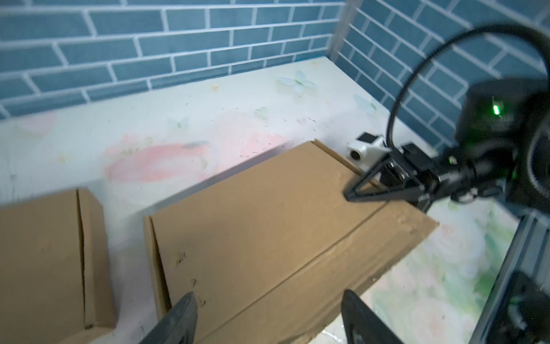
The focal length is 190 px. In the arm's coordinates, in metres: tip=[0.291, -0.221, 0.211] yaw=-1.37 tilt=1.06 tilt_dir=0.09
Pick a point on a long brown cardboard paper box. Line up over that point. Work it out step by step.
Long brown cardboard paper box: at (266, 242)
Where the gripper would land: (243, 311)
Error right in the picture ≈ 0.022 m
Error up in the picture ≈ 0.063 m
Picture right, in the arm's axes = (cos(yaw), sin(yaw)) = (cos(-1.37), sin(-1.37)) = (0.199, -0.980)
Picture up, in the arm's axes = (-sin(yaw), cos(yaw)) = (0.980, 0.199)
Move = error right × picture right + error up × picture up = 0.022 × (0.199, -0.980) + 0.063 × (0.980, 0.199) = (0.066, -0.009) m
Goal = tip + move = (0.291, -0.221) + (0.066, -0.009) = (0.357, -0.230) m
Distance to move = √(0.066² + (-0.009)²) = 0.067 m
Lined up to begin with (within 0.02 m)? 0.067 ≥ 0.02, so no
